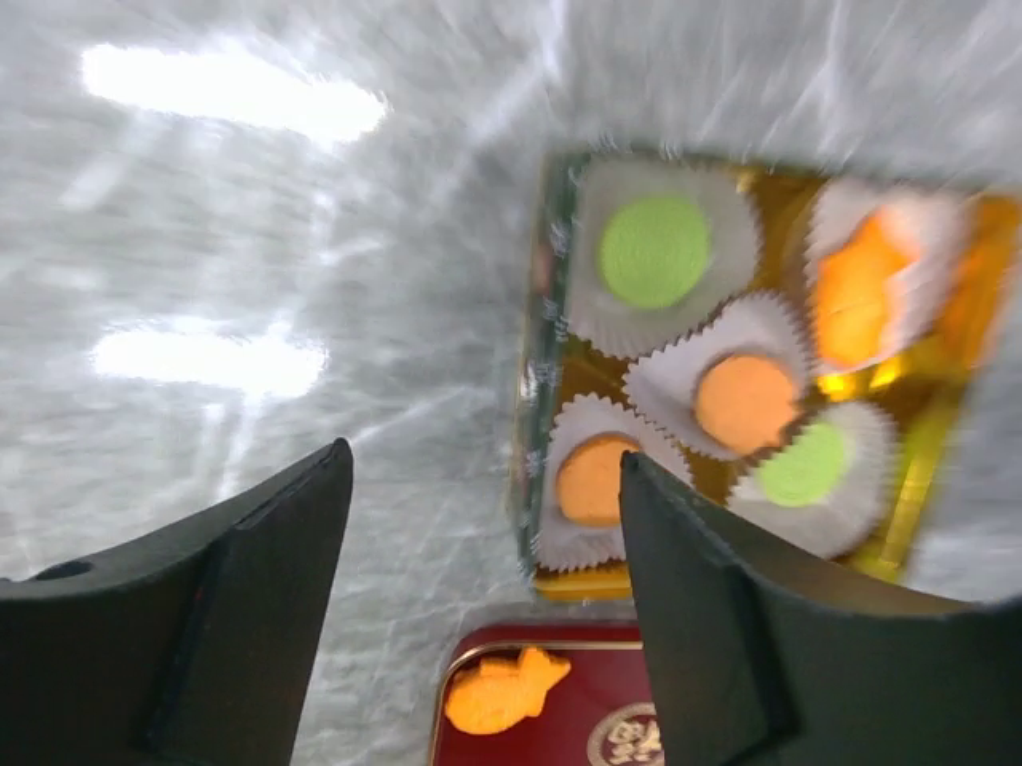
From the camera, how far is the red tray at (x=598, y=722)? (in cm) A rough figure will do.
34 cm
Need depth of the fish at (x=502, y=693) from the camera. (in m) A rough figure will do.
0.30 m
